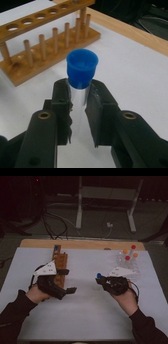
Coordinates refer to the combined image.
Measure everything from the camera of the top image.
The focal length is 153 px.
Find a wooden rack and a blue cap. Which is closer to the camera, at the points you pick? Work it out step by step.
Wooden rack: pixel (43, 38), depth ≈ 26.7 cm
Blue cap: pixel (81, 68), depth ≈ 6.5 cm
Depths: 6.5 < 26.7
Closer: blue cap
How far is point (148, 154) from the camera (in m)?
0.048
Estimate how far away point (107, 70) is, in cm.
31.1
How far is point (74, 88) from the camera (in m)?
0.077
